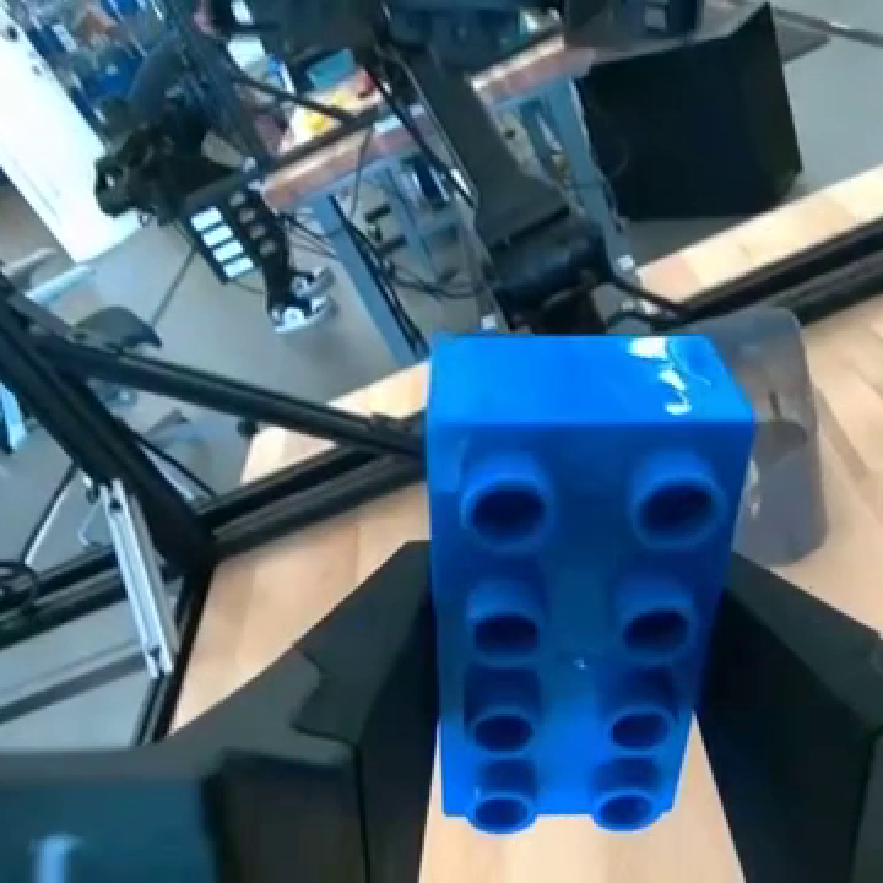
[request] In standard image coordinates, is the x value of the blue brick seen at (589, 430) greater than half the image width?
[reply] Yes
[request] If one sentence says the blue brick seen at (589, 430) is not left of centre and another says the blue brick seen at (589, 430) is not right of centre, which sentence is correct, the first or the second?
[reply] The first
